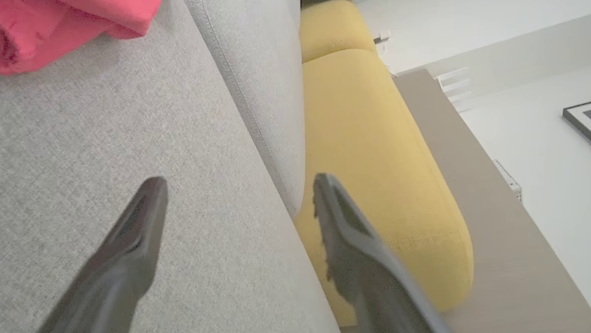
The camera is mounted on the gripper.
(1) Depth estimate for point [562, 132], please. Reply in plain English.
Solution: From where the picture was taken, point [562, 132] is about 1.75 metres away.
(2) Work out how far point [497, 42] is from the camera's viewpoint. Reply in plain English.
Solution: As far as I can tell, point [497, 42] is 1.96 metres from the camera.
(3) Which is the closer of the two, point [142, 42] or point [518, 200]? Reply in plain English.
Solution: Comparing how far point [142, 42] and point [518, 200] are from the camera, the nearer is point [142, 42].
(4) Point [518, 200] to point [358, 238], how far? Reply in plain English.
Solution: The distance from point [518, 200] to point [358, 238] is 1.29 metres.
(5) need distance point [562, 132] to point [373, 106]
Reply in plain English.
Solution: The direct distance between point [562, 132] and point [373, 106] works out to 1.03 metres.
(6) How far does point [373, 106] lie from the point of view of this shot? Reply in plain English.
Solution: Point [373, 106] lies at roughly 1.24 metres from the camera.
